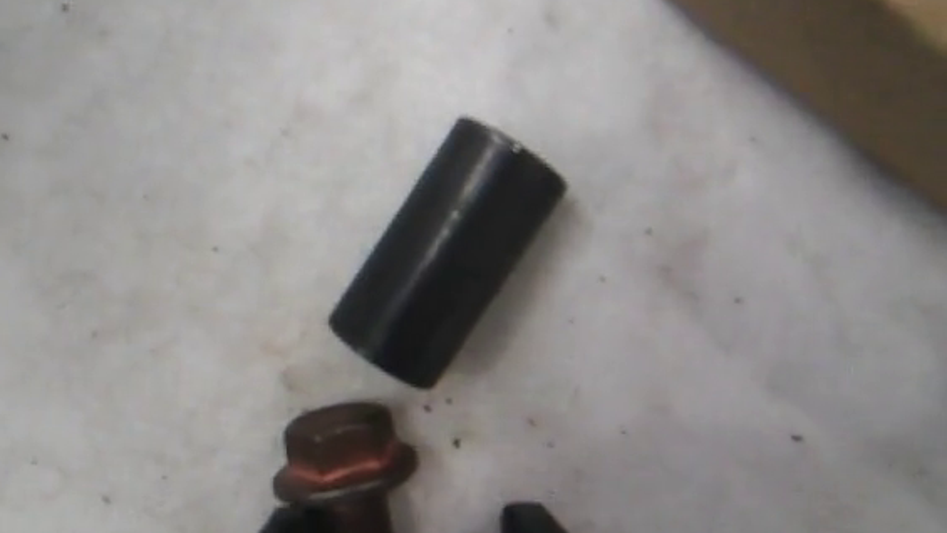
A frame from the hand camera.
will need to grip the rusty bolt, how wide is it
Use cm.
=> approximately 1.7 cm
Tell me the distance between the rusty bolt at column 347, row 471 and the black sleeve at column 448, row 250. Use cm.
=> approximately 3.2 cm
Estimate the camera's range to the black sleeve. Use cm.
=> approximately 10.5 cm
